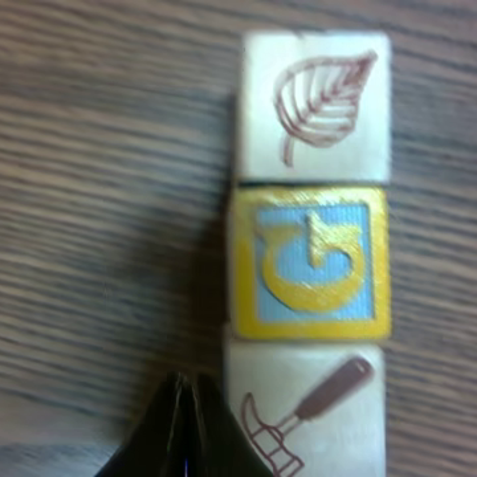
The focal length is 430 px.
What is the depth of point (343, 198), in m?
0.084
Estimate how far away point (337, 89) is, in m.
0.084
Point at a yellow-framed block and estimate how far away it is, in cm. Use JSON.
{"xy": [310, 282], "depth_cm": 8.4}
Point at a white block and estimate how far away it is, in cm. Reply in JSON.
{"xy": [316, 74], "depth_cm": 8.5}
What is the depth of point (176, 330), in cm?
11.5
